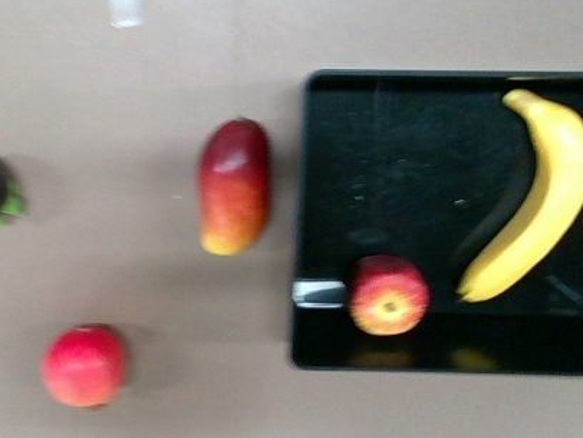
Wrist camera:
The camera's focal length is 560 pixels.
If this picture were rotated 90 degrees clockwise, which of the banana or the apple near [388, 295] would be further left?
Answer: The apple.
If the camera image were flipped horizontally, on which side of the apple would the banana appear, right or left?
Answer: Left.
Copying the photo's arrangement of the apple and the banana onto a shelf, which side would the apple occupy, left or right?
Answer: Left.
